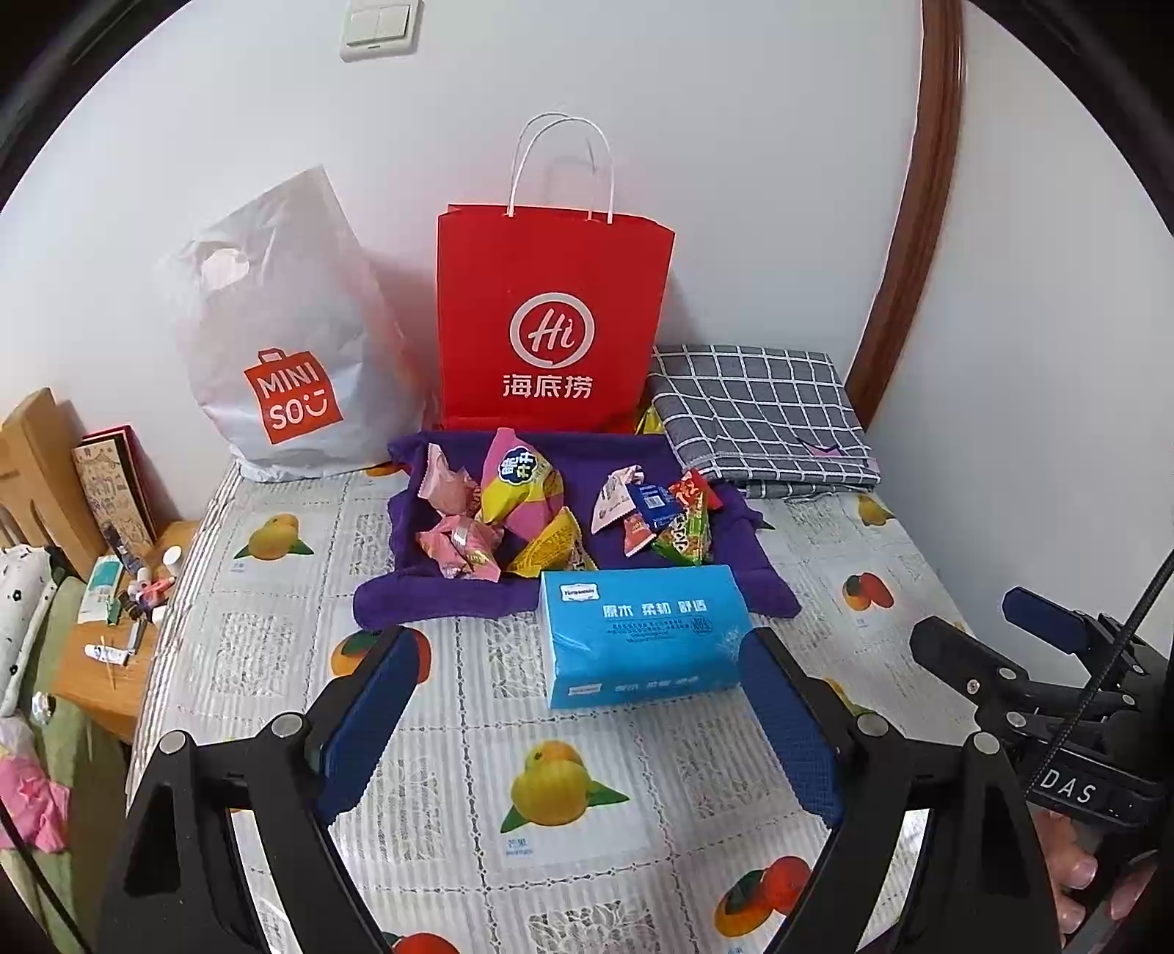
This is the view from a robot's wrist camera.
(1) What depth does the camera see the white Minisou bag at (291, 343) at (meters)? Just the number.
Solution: 0.328
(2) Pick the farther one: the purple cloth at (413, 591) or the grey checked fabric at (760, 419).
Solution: grey checked fabric
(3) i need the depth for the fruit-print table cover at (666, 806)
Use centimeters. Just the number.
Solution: 25.9
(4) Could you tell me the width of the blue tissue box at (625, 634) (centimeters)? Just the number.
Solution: 9.9
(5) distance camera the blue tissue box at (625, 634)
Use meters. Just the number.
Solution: 0.297
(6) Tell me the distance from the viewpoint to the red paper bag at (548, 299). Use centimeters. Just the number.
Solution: 40.1
